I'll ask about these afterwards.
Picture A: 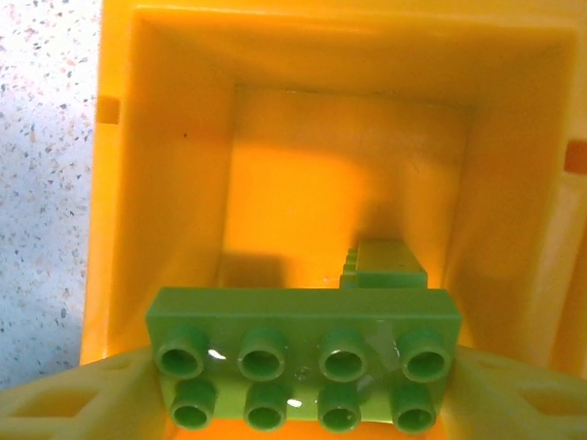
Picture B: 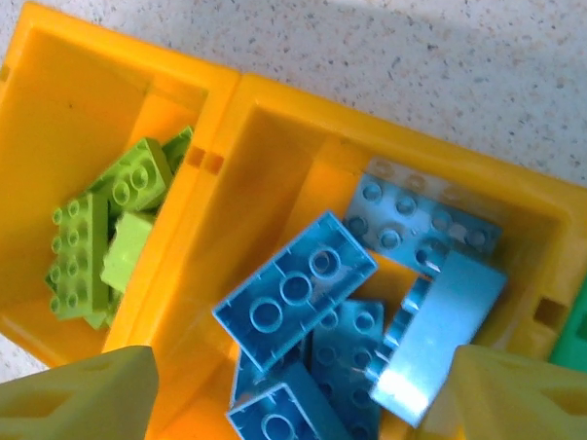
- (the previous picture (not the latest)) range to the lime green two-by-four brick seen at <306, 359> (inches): 3.2
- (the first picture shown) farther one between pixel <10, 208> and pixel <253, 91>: pixel <10, 208>
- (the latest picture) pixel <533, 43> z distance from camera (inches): 7.0
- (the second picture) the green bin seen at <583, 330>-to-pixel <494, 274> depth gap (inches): 0.9
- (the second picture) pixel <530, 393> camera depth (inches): 2.6
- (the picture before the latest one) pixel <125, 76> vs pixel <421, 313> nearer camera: pixel <421, 313>
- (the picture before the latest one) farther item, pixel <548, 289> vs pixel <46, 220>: pixel <46, 220>
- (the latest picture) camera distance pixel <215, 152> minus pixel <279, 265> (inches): -0.8
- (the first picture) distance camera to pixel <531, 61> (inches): 3.7
